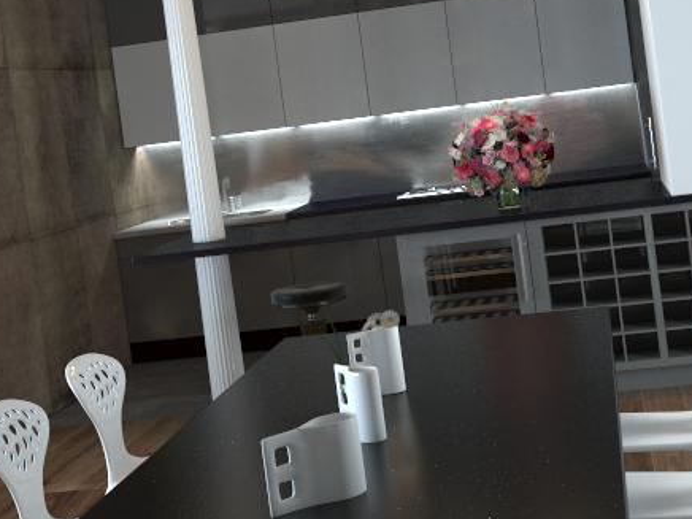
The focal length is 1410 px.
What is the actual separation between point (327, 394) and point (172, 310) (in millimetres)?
5524

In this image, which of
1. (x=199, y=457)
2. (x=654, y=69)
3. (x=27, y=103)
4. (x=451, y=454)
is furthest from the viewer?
(x=27, y=103)

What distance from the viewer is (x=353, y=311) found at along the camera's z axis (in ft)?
30.7

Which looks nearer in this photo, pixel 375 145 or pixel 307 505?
pixel 307 505

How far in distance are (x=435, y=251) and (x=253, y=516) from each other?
13.3 ft

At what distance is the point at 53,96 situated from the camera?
28.7 ft

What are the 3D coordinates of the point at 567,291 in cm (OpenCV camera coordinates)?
(112, 16, 720)

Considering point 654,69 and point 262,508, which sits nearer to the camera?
point 262,508

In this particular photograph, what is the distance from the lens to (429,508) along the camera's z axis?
9.53 ft

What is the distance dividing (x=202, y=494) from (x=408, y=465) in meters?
0.47

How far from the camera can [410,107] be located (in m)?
9.54

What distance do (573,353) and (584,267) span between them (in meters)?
2.92

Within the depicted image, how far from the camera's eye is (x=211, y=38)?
31.9ft

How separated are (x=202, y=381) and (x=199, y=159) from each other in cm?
177

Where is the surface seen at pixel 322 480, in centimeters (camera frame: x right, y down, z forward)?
(-5, 47, 304)

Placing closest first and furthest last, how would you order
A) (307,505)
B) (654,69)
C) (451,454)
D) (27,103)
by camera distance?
1. (307,505)
2. (451,454)
3. (654,69)
4. (27,103)

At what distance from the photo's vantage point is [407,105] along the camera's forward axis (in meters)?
9.54

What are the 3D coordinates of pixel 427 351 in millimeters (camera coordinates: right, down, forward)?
(267, 298, 4647)

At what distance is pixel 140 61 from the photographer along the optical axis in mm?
9819

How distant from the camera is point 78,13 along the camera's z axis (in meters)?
9.31

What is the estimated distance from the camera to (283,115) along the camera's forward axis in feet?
31.8

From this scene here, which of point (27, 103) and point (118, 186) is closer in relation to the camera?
point (27, 103)

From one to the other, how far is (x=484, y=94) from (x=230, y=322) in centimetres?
280
